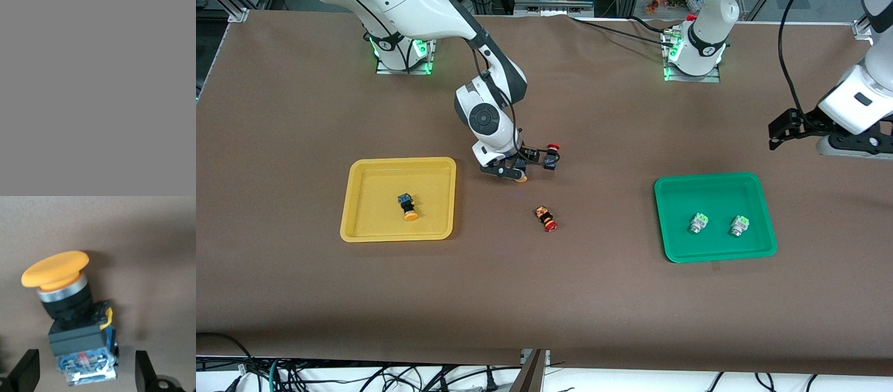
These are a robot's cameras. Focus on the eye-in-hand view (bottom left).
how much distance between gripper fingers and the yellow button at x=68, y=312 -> around 54 mm
